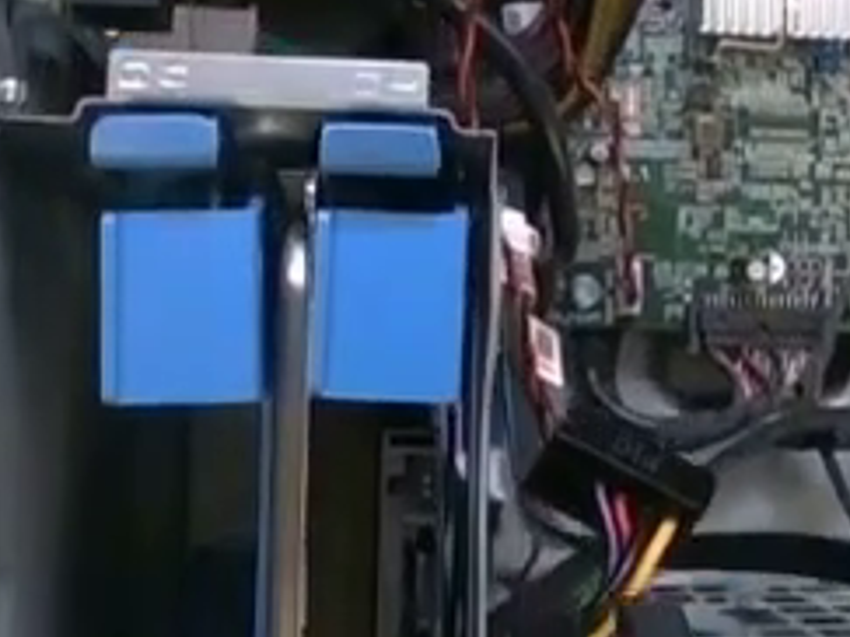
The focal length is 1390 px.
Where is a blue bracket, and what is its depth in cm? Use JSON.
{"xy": [393, 267], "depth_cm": 19.2}
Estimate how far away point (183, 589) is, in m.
0.326
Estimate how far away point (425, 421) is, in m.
0.196
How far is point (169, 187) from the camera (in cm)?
19.2
